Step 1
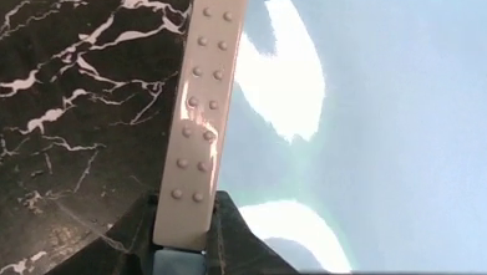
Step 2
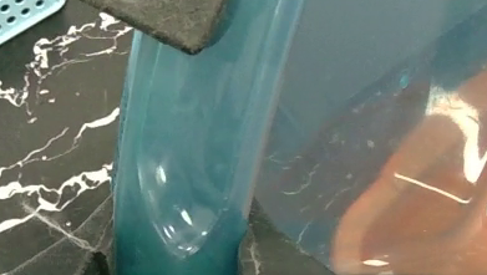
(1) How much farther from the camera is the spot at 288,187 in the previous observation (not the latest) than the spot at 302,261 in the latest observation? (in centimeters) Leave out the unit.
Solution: 9.5
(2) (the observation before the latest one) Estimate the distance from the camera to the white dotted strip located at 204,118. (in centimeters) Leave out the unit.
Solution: 11.3
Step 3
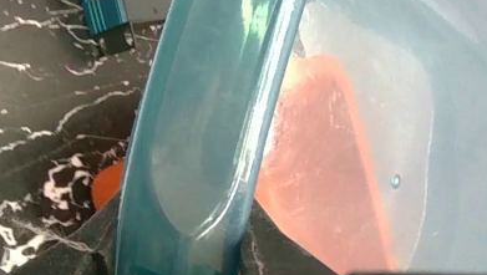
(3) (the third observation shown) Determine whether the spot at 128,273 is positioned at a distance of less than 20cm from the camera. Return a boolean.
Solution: True
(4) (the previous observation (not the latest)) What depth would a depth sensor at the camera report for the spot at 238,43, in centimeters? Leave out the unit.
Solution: 9.3
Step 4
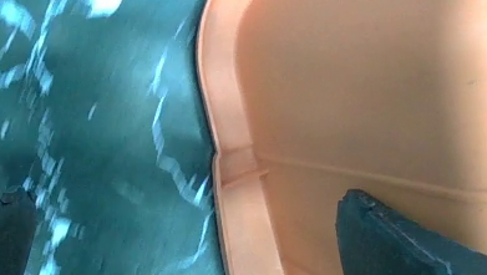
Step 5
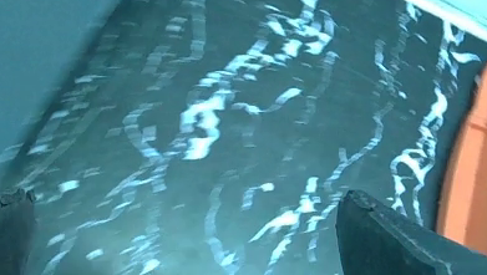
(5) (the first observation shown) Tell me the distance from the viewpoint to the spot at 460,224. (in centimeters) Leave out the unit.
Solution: 21.3
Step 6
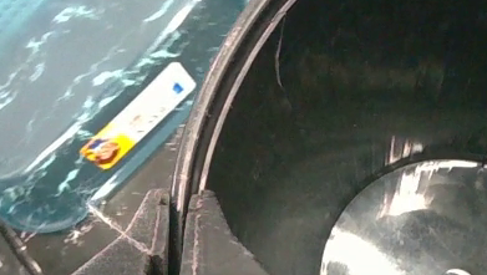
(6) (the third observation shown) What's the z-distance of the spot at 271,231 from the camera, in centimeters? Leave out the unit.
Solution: 10.9
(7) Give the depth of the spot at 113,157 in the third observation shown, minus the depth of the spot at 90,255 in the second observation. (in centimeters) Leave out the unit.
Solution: 33.5
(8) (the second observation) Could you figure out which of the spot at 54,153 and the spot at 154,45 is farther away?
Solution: spot at 54,153
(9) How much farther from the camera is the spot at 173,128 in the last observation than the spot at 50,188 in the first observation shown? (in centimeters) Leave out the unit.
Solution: 14.5
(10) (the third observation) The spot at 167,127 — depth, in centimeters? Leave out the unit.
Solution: 10.1
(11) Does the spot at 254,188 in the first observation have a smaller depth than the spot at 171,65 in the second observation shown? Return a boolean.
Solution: False
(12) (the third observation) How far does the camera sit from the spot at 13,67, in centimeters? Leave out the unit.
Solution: 36.6
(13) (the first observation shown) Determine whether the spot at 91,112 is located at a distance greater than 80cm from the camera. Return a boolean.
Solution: False
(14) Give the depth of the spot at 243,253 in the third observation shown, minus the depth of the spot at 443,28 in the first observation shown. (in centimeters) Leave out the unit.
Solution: -11.6
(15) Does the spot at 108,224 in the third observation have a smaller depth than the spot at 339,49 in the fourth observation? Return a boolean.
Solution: True
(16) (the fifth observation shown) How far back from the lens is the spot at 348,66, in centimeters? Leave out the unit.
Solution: 42.5
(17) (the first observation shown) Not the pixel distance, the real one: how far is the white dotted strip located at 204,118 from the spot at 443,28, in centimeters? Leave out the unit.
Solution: 13.7
